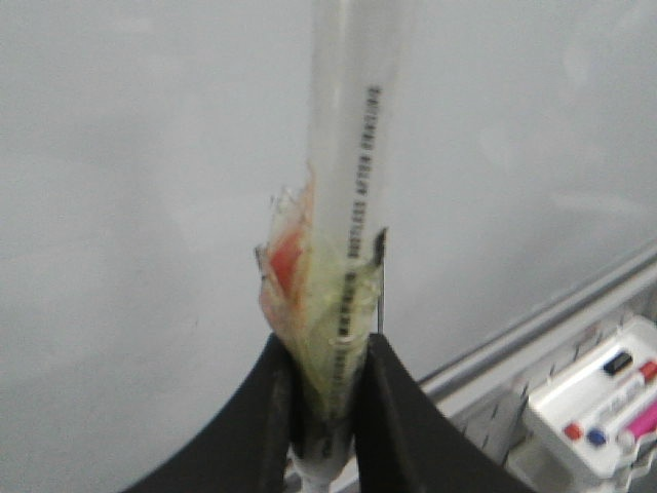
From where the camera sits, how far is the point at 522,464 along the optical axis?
53.5 cm

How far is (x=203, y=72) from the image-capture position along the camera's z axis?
16.1 centimetres

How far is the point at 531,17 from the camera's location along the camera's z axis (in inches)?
9.36

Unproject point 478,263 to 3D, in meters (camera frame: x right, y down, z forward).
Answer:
(0.092, 0.023, 0.313)

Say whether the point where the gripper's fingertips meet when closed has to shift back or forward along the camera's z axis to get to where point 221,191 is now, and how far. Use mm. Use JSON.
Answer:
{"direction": "forward", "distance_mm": 68}

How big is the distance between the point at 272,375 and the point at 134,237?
102 millimetres

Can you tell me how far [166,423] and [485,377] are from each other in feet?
0.891

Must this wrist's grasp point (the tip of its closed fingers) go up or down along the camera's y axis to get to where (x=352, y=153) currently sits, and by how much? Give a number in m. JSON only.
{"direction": "up", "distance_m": 0.044}

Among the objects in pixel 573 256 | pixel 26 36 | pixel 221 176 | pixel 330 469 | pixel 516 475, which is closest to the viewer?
pixel 330 469

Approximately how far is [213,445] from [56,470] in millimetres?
172

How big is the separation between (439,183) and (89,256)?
16.3 centimetres

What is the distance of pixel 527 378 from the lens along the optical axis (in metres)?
0.470

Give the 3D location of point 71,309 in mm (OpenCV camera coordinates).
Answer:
(-87, 28, 172)

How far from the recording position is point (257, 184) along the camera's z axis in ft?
0.629

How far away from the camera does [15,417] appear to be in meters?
0.179

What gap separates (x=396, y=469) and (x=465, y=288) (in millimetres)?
262

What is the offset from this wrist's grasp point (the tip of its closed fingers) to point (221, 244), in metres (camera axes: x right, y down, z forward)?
(-0.041, -0.026, 0.079)

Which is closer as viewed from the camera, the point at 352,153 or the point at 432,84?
the point at 352,153

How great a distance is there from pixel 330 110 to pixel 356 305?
3.3 cm

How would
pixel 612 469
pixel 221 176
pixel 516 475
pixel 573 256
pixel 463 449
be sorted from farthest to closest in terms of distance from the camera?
1. pixel 516 475
2. pixel 612 469
3. pixel 573 256
4. pixel 221 176
5. pixel 463 449

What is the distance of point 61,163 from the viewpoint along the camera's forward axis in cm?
15.0

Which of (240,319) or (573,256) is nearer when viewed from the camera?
(240,319)

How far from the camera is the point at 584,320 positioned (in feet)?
1.531

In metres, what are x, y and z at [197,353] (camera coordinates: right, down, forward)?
(-0.055, 0.054, 0.214)

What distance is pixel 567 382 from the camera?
52.1 centimetres

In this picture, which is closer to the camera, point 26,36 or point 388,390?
point 388,390

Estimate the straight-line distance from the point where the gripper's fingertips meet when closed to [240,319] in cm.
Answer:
10.9
